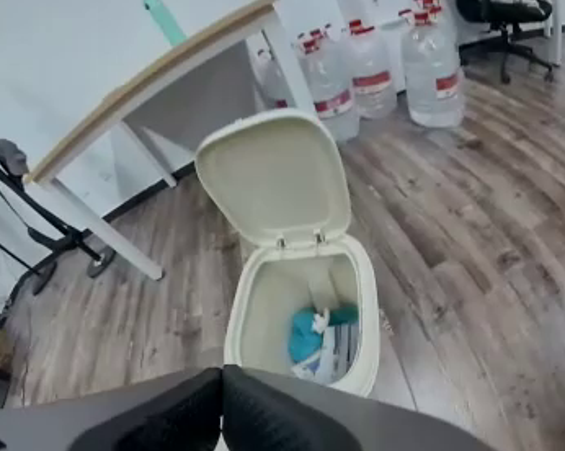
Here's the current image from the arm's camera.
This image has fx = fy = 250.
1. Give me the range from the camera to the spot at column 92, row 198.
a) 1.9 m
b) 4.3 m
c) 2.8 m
a
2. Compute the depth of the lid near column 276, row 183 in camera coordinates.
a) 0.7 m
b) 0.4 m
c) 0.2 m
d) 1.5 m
b
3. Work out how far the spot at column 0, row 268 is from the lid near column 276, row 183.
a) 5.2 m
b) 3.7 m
b
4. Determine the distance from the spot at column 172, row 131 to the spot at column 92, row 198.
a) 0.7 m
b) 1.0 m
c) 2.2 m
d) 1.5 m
b
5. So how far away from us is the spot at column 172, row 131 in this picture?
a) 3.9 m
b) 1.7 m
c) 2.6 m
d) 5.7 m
b
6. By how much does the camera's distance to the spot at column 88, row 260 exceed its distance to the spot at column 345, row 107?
0.3 m
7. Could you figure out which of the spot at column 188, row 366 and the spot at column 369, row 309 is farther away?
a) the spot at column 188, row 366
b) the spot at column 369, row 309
a
